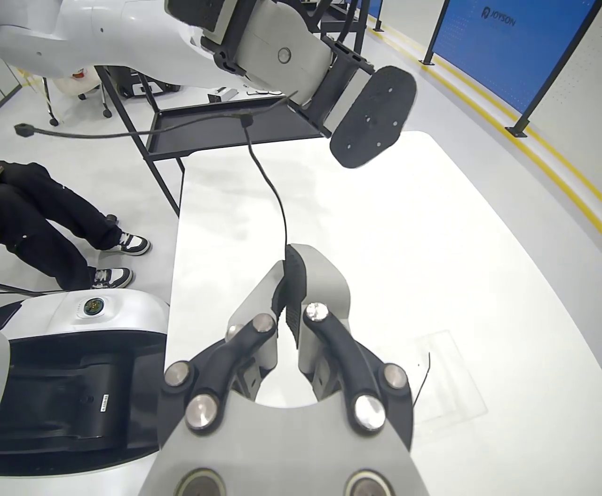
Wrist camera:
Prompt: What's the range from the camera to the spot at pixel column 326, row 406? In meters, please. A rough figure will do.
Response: Estimated at 0.06 m.

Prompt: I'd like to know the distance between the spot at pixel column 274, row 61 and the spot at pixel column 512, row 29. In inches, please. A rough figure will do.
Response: About 97 in, straight-line.

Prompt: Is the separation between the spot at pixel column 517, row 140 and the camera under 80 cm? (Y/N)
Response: N

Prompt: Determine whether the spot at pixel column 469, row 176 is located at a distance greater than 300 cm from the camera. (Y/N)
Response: N

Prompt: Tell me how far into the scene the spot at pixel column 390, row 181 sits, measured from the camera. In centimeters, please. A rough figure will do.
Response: About 45 cm.

